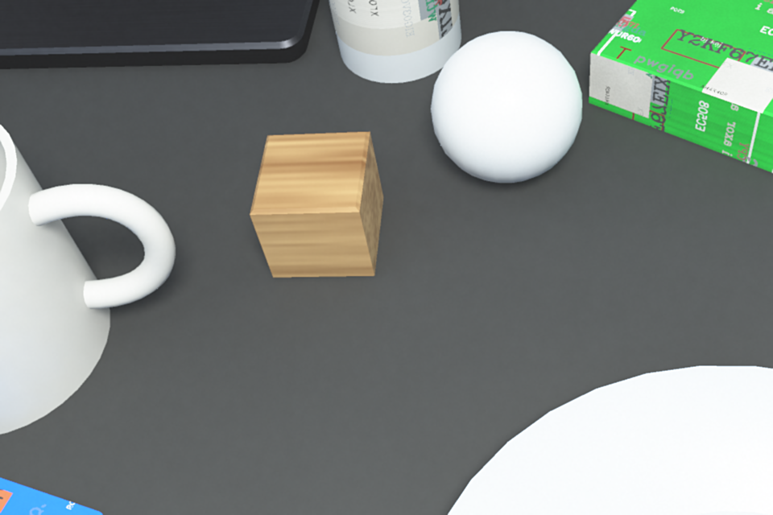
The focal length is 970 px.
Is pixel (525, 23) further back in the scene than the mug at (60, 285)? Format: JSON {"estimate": true}
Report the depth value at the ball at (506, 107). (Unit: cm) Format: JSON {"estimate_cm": 33.0}
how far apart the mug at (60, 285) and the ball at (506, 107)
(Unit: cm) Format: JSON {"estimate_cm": 16.0}
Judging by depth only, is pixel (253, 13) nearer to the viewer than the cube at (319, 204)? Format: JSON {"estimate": false}
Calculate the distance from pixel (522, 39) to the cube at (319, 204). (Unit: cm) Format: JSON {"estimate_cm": 9.3}
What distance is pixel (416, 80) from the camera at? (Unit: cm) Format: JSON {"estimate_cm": 41.5}
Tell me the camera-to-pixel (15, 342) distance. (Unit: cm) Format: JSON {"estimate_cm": 30.7}
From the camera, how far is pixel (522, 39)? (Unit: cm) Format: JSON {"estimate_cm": 34.1}
